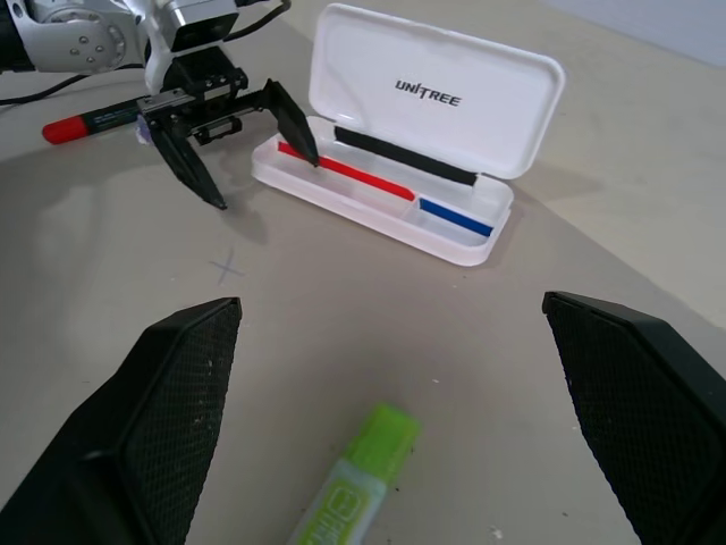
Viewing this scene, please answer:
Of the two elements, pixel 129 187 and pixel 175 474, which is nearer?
pixel 175 474

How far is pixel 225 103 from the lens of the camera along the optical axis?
1.075ft

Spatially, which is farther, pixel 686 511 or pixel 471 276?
pixel 471 276

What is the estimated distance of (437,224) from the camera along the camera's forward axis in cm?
32.0

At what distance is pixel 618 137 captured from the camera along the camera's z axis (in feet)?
1.353

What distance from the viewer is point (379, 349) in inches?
9.85

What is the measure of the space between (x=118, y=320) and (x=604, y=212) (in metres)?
0.344

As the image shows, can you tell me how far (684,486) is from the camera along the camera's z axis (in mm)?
60

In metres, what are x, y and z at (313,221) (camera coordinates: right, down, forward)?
(-0.031, -0.035, 0.320)

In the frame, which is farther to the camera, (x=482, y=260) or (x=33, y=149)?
(x=33, y=149)

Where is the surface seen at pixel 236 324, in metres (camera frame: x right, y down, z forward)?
(-0.027, 0.012, 0.101)

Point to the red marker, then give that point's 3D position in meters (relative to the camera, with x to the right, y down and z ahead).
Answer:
[98,119], at (-0.220, -0.129, 0.376)

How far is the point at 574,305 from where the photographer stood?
91 millimetres

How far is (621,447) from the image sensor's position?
2.89 inches

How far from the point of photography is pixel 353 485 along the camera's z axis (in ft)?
0.627

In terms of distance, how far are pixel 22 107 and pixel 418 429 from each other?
1.458ft

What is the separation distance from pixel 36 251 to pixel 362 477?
0.255 meters

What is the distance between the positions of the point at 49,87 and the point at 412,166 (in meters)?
0.361
